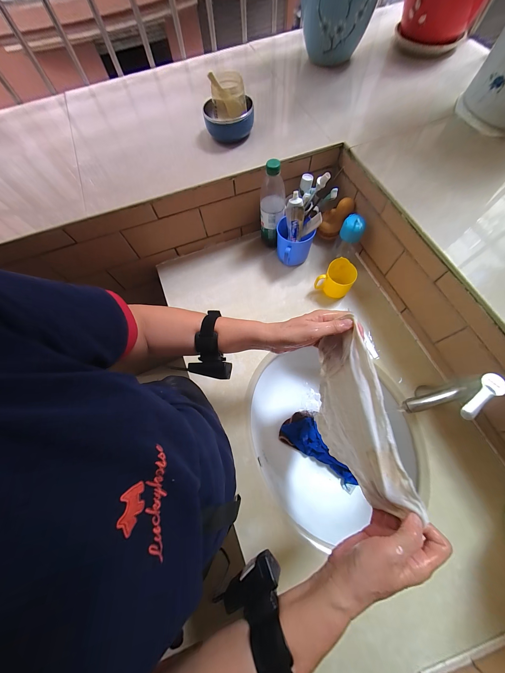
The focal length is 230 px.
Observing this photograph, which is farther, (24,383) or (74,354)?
(74,354)

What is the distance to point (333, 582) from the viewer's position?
25.4cm

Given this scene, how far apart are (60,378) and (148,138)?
740 mm

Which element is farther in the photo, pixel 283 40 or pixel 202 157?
pixel 283 40

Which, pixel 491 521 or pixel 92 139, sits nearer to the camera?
pixel 491 521

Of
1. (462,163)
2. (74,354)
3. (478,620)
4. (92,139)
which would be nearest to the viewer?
(74,354)

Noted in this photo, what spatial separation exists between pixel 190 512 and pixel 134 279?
616 millimetres

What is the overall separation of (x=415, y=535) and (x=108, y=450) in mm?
329

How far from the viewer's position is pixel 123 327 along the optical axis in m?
0.303

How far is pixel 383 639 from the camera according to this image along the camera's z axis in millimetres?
390

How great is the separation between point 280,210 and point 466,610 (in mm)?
851

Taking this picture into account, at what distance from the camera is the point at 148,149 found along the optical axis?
2.094ft

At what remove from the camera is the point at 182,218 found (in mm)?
583

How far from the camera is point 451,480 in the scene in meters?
0.471

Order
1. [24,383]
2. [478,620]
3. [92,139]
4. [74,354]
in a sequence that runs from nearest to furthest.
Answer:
[24,383] < [74,354] < [478,620] < [92,139]

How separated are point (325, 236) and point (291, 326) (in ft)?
1.435

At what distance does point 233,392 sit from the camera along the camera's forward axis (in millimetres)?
559

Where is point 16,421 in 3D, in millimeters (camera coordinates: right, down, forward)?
(-161, 58, 158)

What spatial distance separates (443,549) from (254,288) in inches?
22.86

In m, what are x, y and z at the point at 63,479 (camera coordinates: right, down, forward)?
(-0.145, 0.110, 0.177)

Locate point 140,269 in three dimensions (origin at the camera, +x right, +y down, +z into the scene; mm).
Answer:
(-323, -191, 665)

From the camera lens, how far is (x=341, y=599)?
0.793 feet

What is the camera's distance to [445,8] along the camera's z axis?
0.563 metres
